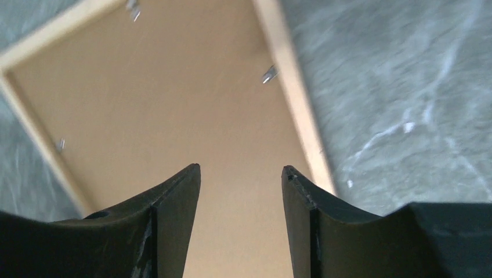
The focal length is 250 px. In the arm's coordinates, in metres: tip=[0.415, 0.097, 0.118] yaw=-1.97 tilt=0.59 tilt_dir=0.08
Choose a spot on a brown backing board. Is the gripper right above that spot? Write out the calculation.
Brown backing board: pixel (144, 89)
Spot straight below the gripper: (276, 122)
Error right in the image ≈ -0.138 m
Error up in the image ≈ 0.026 m
Image right, in the arm's axes = (cos(yaw), sin(yaw)) = (cos(-1.97), sin(-1.97)) = (-0.389, -0.921)
Image up, in the arm's axes = (-sin(yaw), cos(yaw)) = (0.921, -0.389)
Move = error right · image right + error up · image up = -0.138 · (-0.389, -0.921) + 0.026 · (0.921, -0.389) = (0.078, 0.117) m
Goal = tip + move = (0.415, 0.097) + (0.078, 0.117) = (0.493, 0.214) m
Length of the move = √(0.078² + 0.117²) = 0.141 m
Lined up (within 0.02 m)? 0.141 ≥ 0.02, so no
